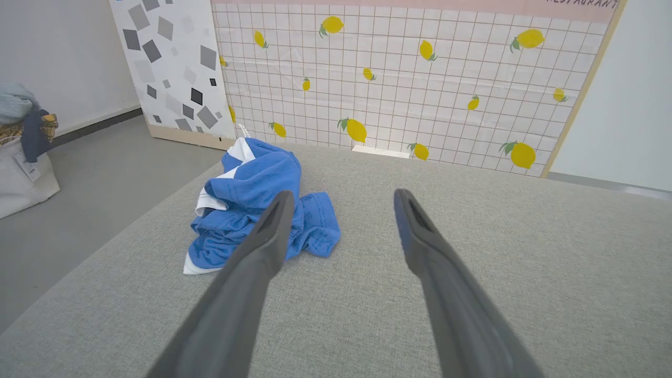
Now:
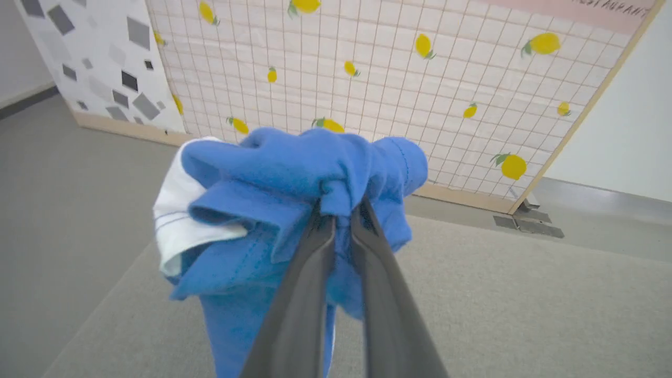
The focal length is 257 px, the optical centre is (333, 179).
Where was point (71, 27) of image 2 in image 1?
[159, 56]
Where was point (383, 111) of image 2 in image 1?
[397, 108]
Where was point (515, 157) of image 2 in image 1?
[522, 145]
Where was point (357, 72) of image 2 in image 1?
[374, 77]
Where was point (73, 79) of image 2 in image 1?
[154, 97]
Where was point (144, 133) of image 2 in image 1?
[203, 140]
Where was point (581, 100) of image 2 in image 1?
[575, 85]
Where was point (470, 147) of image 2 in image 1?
[478, 137]
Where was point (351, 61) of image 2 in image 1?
[368, 67]
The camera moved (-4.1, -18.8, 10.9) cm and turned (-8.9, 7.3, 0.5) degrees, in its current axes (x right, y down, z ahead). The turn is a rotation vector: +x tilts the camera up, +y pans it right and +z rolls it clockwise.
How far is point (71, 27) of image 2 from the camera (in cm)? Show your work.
Same point in image 1: (159, 56)
Lens distortion: too large to triangulate
Depth ≈ 78.0 cm
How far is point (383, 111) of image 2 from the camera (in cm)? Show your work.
Same point in image 1: (397, 108)
Lens distortion: small
With the camera's turn undone = (397, 108) rotated by (8.9, -7.3, -0.5) degrees = (365, 65)
Parallax in y = 65 - 111 = -46 px
Pixels from centre = 65 - 179 = -114 px
Depth = (focal length * move down - pixels from centre * move ahead) / parallax = (257 * (-18.8) - (-114) * 10.9) / (-46) = (-4831.6 - (-1242.6)) / (-46) = -3589 / (-46) = 78.0 cm
